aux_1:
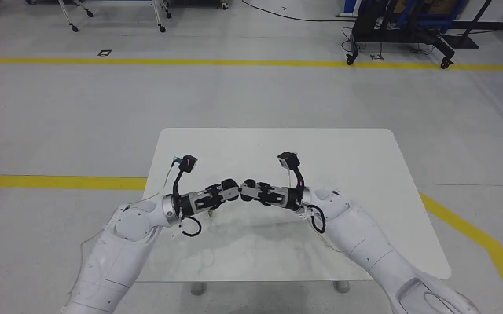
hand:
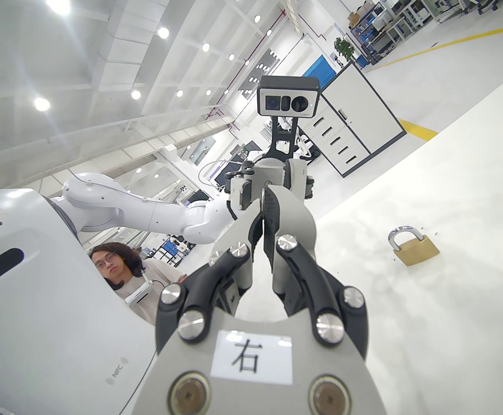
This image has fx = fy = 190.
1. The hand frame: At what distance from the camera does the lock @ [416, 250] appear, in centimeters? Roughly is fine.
23
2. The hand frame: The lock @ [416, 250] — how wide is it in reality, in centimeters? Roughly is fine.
4
